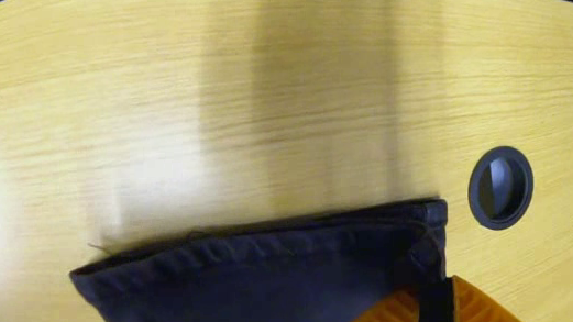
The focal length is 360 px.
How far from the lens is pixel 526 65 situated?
173 millimetres

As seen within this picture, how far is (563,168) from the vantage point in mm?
189

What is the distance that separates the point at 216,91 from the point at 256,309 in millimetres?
105

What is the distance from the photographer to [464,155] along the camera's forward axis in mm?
171

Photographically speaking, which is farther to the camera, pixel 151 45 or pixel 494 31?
pixel 494 31

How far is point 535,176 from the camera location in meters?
0.184

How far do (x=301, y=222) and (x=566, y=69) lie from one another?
0.705ft

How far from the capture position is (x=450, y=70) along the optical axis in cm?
16.5

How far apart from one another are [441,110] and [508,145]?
0.056 metres

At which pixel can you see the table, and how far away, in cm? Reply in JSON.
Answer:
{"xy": [205, 68], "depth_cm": 14.6}

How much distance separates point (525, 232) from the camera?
187mm

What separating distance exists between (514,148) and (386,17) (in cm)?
11.7

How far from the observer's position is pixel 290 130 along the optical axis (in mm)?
155

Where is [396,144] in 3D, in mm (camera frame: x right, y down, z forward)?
(53, -9, 164)

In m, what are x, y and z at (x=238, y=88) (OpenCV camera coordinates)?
(-0.022, -0.034, 0.149)

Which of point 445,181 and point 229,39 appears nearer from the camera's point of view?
point 229,39

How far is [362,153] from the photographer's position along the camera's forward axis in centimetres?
16.2
